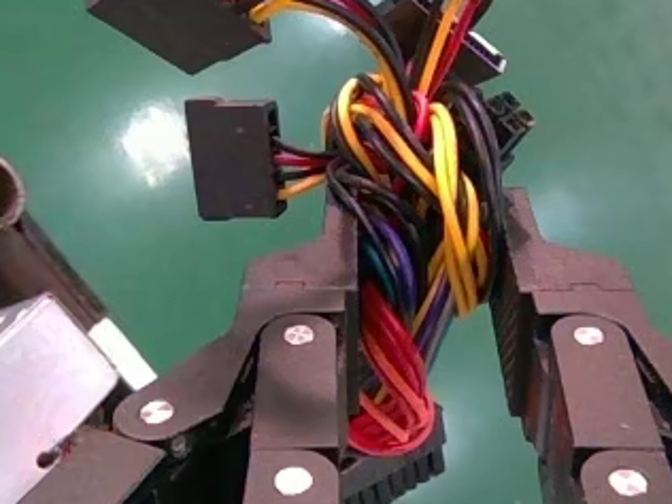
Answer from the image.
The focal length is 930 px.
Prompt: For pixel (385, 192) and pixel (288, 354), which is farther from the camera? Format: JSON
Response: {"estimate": "pixel (385, 192)"}

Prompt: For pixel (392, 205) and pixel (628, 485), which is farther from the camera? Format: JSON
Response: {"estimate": "pixel (392, 205)"}

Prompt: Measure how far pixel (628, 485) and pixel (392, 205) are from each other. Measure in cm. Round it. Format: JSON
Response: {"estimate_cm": 6}

